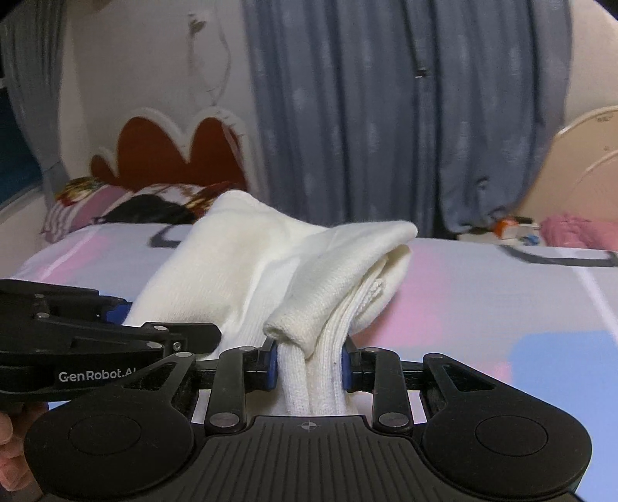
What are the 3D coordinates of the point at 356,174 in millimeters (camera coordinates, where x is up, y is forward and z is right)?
(390, 1167, 201)

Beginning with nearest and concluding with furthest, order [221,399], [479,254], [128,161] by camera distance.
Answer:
1. [221,399]
2. [479,254]
3. [128,161]

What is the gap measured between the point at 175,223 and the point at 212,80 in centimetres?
82.2

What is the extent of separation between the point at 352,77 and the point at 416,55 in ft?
0.93

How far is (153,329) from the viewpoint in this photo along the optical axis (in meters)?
0.12

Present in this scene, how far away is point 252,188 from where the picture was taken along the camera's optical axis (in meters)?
1.40

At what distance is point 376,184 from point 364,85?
0.43 metres

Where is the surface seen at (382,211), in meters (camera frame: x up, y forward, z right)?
(0.250, 1.256, 0.334)

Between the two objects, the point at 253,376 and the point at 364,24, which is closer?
the point at 253,376

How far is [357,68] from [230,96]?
645 millimetres

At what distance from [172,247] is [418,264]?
0.38m

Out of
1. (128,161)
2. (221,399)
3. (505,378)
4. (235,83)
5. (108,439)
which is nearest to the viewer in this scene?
(108,439)

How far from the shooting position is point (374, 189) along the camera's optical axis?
3.946 ft

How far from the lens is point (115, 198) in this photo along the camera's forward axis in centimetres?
128.0

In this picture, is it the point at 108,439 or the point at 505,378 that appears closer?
the point at 108,439

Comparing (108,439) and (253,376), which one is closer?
(108,439)

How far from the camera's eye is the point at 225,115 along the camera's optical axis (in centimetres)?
122.5

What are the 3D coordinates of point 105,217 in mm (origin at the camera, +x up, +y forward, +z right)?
(207, 987, -864)

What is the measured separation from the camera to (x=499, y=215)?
0.98 m

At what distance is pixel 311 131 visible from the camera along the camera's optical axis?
3.619 feet

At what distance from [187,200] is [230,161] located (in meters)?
0.29

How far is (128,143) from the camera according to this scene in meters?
1.42

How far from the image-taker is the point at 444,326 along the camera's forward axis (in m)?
0.25
